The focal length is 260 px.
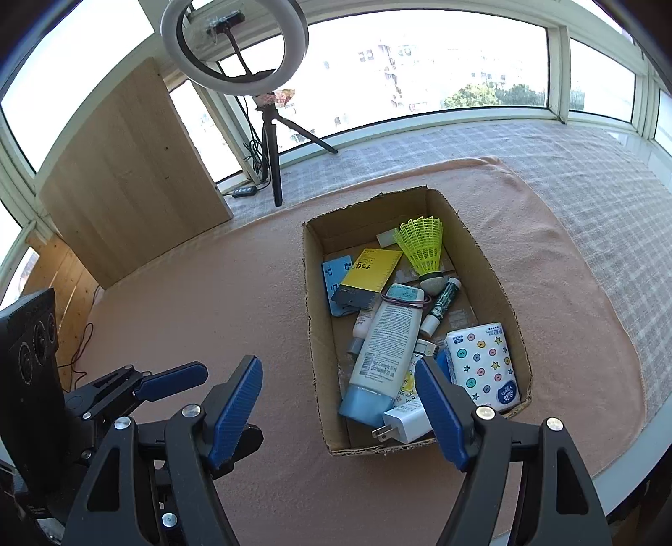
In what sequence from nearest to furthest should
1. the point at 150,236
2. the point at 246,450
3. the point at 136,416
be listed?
the point at 246,450
the point at 136,416
the point at 150,236

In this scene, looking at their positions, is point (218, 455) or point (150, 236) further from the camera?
point (150, 236)

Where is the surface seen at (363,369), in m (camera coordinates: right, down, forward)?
(0.023, 0.069, 0.220)

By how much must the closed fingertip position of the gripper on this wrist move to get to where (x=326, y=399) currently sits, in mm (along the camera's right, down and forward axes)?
(-10, 54, 75)

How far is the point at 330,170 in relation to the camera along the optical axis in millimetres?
489

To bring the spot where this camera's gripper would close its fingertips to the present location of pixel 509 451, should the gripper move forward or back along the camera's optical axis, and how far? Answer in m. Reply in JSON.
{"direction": "back", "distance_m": 0.078}

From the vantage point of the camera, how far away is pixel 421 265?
26.7 cm

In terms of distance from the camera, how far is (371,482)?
0.194 m

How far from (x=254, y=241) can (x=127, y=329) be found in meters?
0.360

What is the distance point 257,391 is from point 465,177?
435mm

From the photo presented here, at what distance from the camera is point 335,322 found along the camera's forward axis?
0.959 feet

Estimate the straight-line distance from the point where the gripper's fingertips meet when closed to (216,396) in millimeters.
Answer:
65

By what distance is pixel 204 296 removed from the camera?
0.393 meters

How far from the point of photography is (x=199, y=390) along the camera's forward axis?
0.298 metres

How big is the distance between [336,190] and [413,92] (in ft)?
1.139

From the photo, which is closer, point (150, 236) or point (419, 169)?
point (419, 169)

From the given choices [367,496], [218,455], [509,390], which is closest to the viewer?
[218,455]

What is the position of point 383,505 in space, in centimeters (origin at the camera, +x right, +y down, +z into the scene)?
(4.3, 19.9, 17.8)

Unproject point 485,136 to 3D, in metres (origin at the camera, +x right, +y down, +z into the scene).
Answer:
(0.331, -0.346, 0.435)

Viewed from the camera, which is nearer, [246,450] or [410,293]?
[246,450]

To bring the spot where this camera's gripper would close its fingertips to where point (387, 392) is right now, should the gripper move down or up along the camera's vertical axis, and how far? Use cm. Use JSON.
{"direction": "down", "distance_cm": 4.9}

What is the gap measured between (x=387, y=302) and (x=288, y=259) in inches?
7.09

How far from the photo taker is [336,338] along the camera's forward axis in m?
0.282

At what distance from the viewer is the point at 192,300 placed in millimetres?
400

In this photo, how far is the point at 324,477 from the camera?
207 millimetres

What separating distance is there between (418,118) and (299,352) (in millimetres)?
583

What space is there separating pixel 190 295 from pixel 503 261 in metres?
0.485
